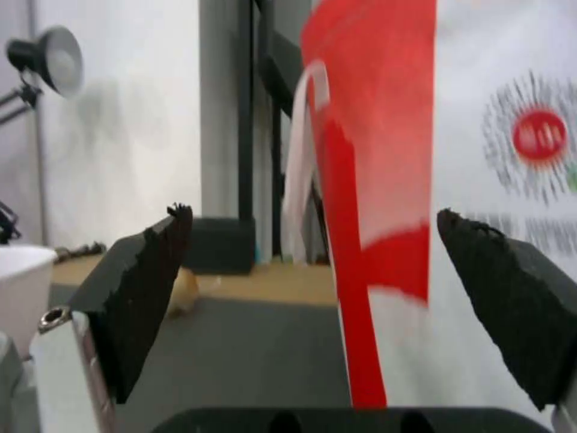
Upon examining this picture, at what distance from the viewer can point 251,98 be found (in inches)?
36.36

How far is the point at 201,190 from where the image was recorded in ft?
2.817

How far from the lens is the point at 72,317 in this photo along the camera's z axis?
0.069 metres

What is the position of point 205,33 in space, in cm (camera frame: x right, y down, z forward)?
(-24.3, -39.9, 84.6)

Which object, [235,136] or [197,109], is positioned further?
[235,136]

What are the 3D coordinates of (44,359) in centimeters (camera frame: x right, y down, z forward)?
(-5.2, 2.3, 6.2)

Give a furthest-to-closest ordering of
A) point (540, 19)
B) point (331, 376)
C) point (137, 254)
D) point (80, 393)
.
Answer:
1. point (331, 376)
2. point (540, 19)
3. point (137, 254)
4. point (80, 393)

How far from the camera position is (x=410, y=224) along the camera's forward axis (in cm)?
14.1

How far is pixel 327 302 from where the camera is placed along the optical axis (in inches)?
23.81

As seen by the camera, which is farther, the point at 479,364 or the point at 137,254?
the point at 479,364

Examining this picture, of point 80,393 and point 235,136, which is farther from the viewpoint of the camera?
point 235,136

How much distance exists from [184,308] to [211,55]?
2.014 ft

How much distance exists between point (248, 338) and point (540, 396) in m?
0.423

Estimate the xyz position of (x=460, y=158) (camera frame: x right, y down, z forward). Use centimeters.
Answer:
(7.6, -1.9, 12.9)

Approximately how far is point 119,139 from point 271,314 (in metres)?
0.666

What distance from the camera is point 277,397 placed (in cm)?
34.6

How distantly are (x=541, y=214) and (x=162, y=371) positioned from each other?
1.339 ft

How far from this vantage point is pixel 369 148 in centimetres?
15.4

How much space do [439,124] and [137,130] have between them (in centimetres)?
91.8

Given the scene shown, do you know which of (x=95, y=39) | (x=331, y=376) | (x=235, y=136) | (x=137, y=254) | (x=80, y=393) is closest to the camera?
(x=80, y=393)

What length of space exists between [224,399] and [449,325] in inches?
11.08

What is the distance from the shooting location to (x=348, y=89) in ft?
0.530

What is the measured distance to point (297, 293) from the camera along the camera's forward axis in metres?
0.645
